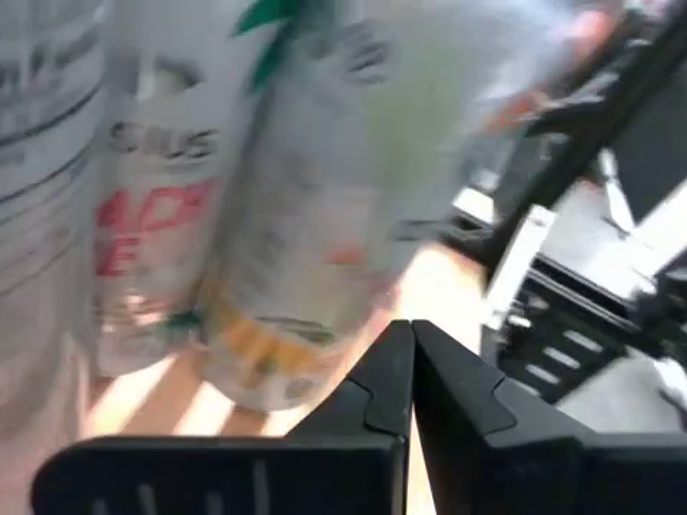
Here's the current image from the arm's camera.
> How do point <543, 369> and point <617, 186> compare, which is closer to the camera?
Point <543, 369>
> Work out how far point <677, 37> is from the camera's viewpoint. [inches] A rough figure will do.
Approximately 15 inches
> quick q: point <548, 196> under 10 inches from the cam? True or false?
False
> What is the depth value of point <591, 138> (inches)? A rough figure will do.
Approximately 18 inches
